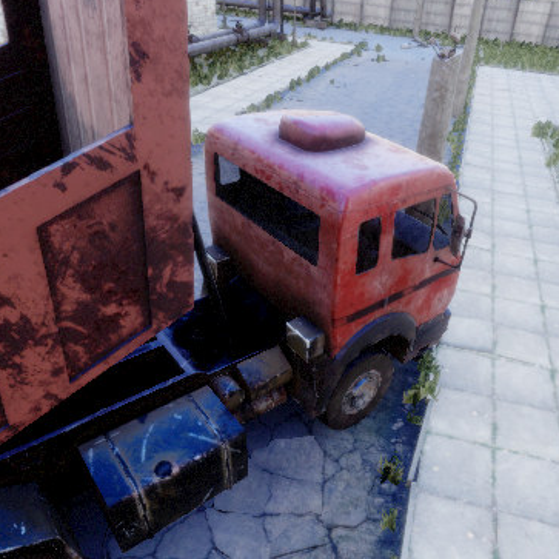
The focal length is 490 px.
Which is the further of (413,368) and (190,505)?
(413,368)

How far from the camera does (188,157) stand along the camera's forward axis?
3.47 meters

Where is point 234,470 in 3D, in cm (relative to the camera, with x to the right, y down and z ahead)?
(-44, 205, 538)

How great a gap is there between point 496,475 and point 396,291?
293 cm

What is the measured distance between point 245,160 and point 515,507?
5480 millimetres

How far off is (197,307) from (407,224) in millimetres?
3079

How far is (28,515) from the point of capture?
15.5ft

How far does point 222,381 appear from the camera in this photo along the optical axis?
5815 millimetres

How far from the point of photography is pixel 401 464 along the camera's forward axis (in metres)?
6.03

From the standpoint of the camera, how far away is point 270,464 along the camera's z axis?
6559 mm

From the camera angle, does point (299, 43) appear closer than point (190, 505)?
No

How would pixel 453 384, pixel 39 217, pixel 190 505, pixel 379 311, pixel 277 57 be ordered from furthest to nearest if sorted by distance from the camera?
pixel 277 57
pixel 453 384
pixel 379 311
pixel 190 505
pixel 39 217

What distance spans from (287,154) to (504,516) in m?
5.12

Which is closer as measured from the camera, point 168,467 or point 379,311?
point 168,467

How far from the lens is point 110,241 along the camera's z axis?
3.48 meters

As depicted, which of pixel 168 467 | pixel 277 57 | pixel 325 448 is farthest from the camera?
pixel 277 57

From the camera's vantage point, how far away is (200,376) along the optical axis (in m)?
5.71

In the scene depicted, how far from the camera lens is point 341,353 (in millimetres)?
5757

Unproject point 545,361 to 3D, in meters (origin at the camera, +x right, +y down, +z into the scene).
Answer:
(4.72, 1.44, 8.07)

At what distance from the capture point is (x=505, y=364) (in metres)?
8.04

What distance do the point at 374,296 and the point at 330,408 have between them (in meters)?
1.72

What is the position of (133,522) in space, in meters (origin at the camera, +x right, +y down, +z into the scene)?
(-1.31, 2.27, 4.81)

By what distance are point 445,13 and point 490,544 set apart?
1985 inches
